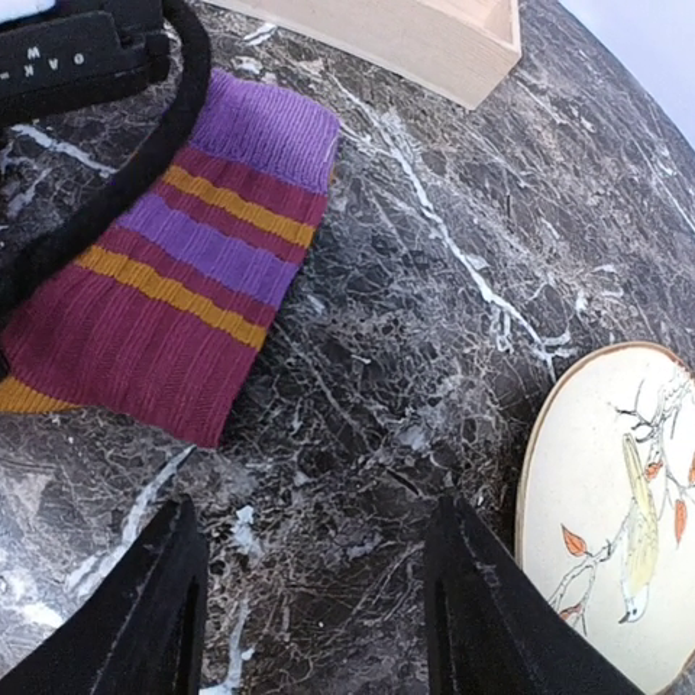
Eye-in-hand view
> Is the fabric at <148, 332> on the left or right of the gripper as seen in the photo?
Left.
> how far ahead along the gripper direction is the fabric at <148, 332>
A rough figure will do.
Roughly 4 inches.
